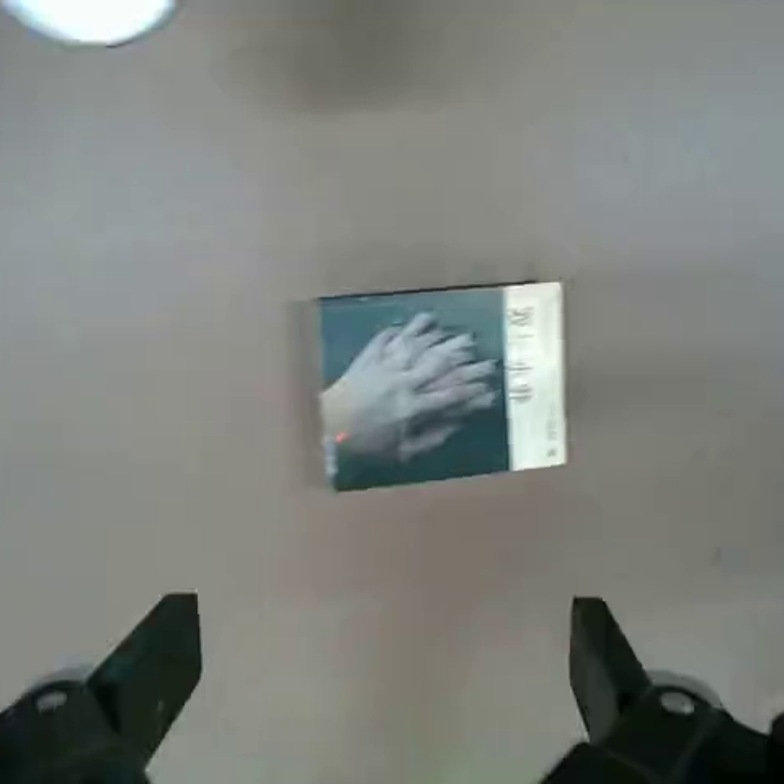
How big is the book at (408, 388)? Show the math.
True size ≈ 21.0 cm
Edge pixels: (320, 395), (561, 378)
Size in the image = √((561 − 320)² + (395 − 378)²) = 242 px
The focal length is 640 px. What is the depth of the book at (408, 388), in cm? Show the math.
Distance = focal length × true size ÷ size in the image = 640 × 21.0 ÷ 242 = 55.5 cm
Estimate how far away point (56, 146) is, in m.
0.474
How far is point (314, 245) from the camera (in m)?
0.518
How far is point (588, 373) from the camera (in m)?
0.578
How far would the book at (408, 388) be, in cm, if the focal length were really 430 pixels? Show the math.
Distance = focal length × true size ÷ size in the image = 430 × 21.0 ÷ 242 = 37.3 cm
